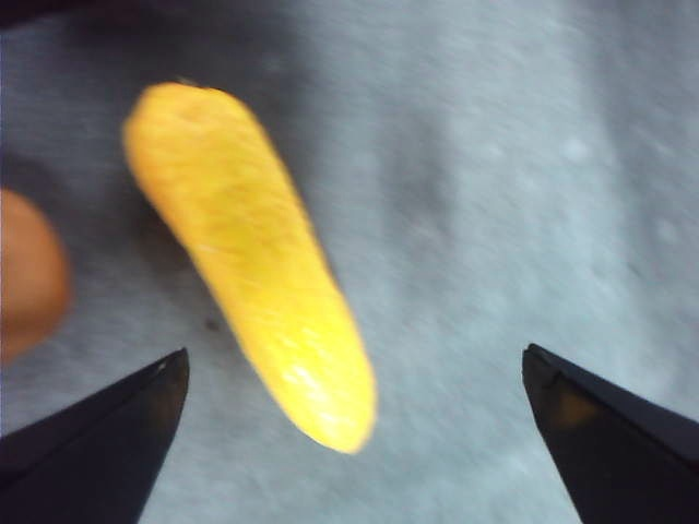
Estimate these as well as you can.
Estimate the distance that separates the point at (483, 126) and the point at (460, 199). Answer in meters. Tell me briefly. Around 0.039 metres.
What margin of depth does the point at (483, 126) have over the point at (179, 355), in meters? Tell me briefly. Close to 0.115 metres.
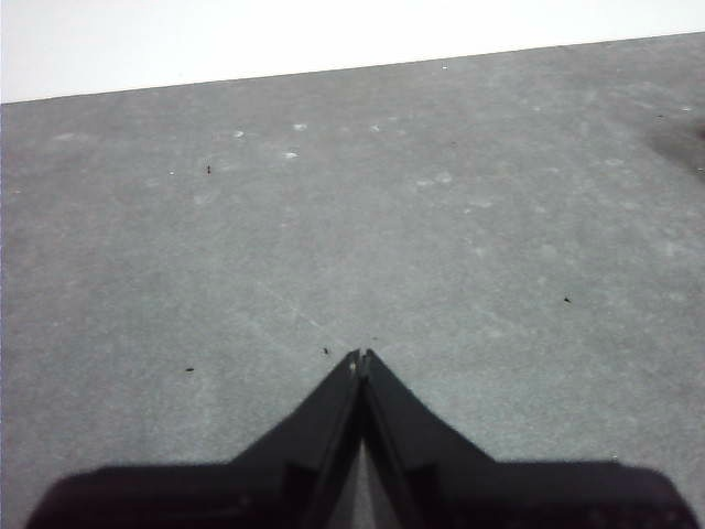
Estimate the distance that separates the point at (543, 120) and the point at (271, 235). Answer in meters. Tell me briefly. Around 0.325 metres.
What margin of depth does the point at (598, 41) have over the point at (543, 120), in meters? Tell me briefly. Close to 0.242 metres.
